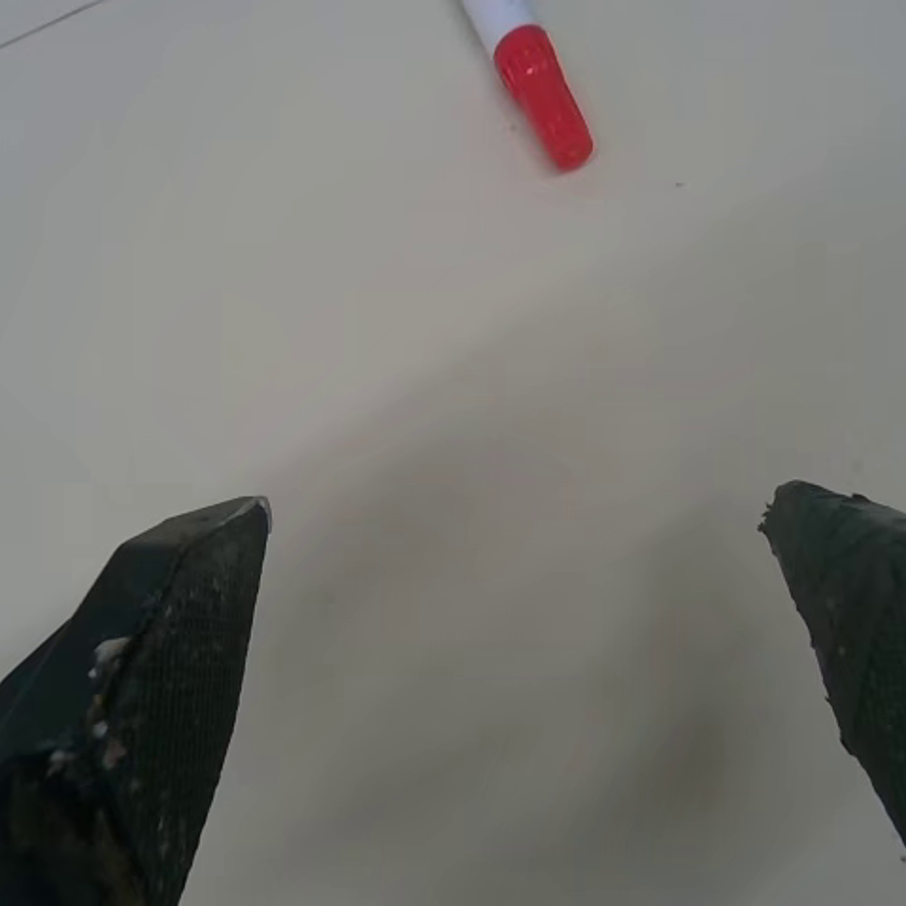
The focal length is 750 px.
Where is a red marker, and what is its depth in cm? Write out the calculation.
Position in the image: (516, 42)
Endpoints: (508, 90), (559, 62)
Apparent span = √((559 - 508)² + (90 - 62)²) = 58 px
Real span ≈ 1.2 cm
Distance = focal length × real span / apparent span = 750 × 1.2 / 58 = 15.5 cm
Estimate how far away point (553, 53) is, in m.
0.16
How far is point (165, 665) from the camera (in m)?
0.07
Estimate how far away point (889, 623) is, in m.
0.07
